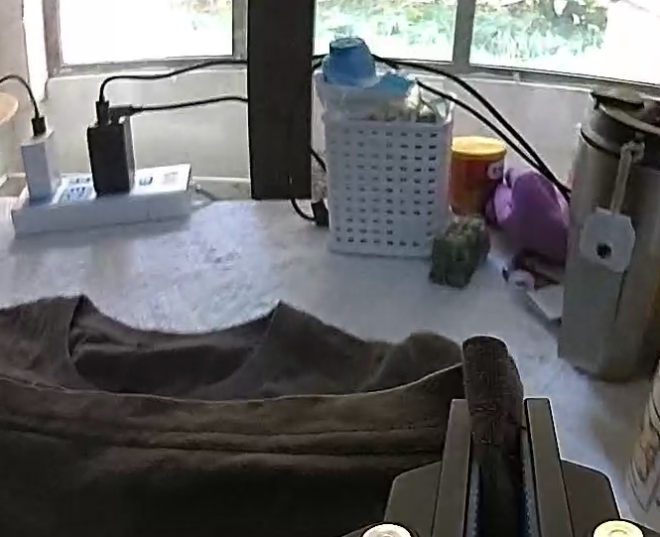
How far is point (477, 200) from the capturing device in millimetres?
539

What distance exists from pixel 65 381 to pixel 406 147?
0.29 meters

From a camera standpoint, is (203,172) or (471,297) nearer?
(471,297)

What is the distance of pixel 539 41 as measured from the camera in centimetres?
194.1

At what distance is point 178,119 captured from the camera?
2.06 metres

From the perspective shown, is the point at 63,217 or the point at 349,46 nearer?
the point at 349,46

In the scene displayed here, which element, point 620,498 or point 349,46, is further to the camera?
point 349,46

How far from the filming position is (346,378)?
0.37 m

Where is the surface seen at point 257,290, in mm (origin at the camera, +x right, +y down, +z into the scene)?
(-56, 17, 470)

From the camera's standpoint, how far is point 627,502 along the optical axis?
0.27 meters

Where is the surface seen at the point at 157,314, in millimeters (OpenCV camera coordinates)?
(-132, 34, 450)

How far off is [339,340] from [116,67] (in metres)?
2.08

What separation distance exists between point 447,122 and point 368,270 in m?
0.13

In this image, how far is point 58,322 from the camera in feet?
1.39

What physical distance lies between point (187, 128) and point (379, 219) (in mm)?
1734

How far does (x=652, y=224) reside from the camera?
10.92 inches

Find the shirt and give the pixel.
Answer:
(5, 477)

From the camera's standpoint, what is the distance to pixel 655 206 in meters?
0.27
